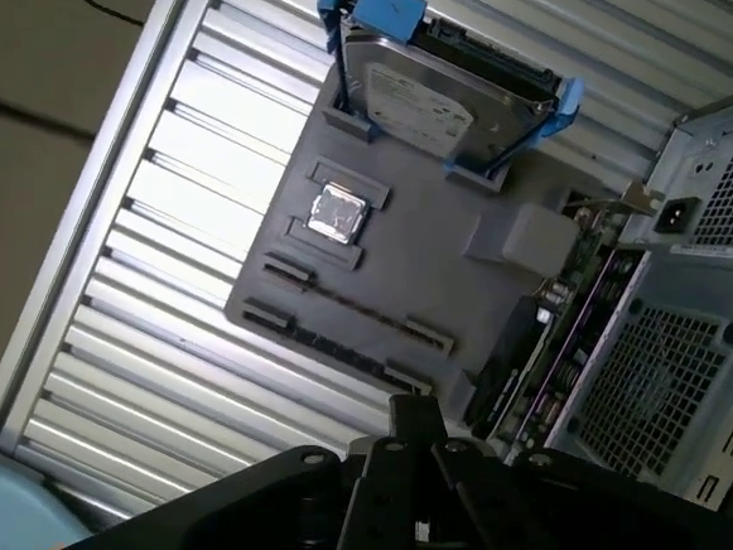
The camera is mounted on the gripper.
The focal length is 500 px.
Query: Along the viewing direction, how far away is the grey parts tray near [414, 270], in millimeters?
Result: 359 mm
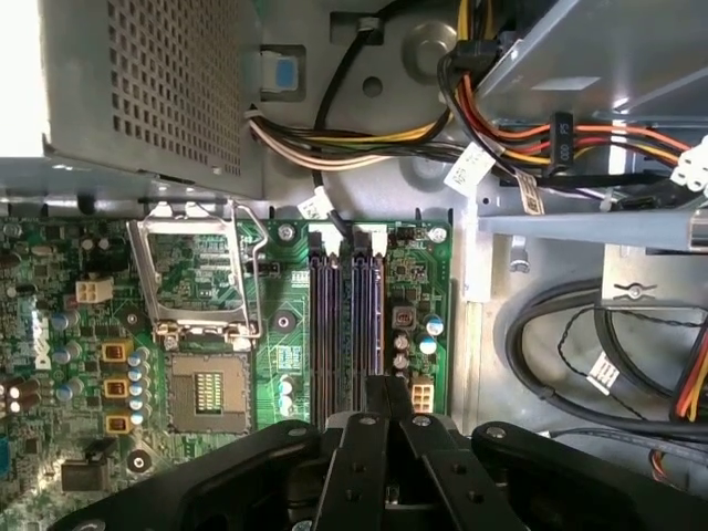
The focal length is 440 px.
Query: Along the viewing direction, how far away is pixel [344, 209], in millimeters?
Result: 217 mm
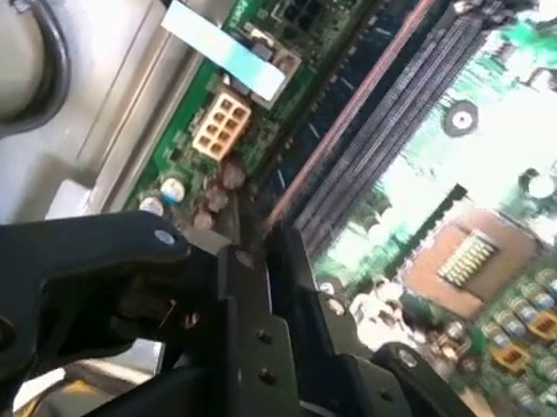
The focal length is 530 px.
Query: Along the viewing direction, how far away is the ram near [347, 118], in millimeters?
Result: 143 mm
